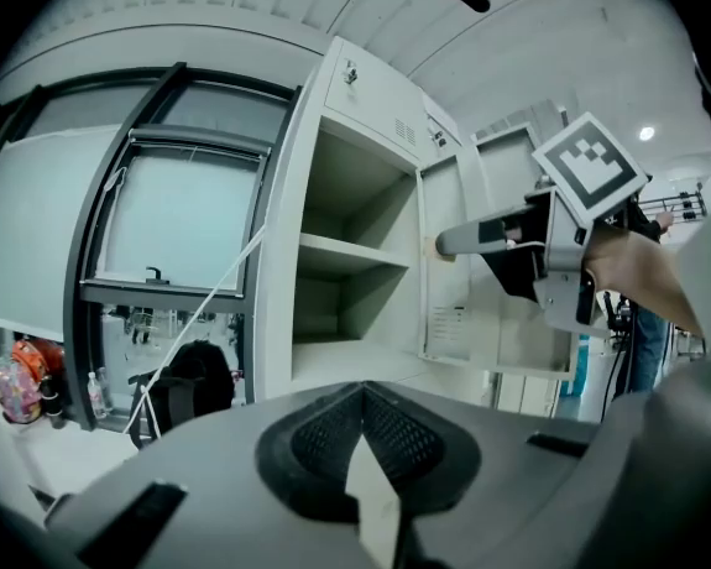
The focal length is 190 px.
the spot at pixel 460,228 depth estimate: 16.1 cm
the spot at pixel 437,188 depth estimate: 35.6 cm
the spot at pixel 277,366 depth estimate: 19.8 cm
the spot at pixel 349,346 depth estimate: 44.2 cm
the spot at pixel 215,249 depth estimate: 77.6 cm
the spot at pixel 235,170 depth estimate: 84.2 cm
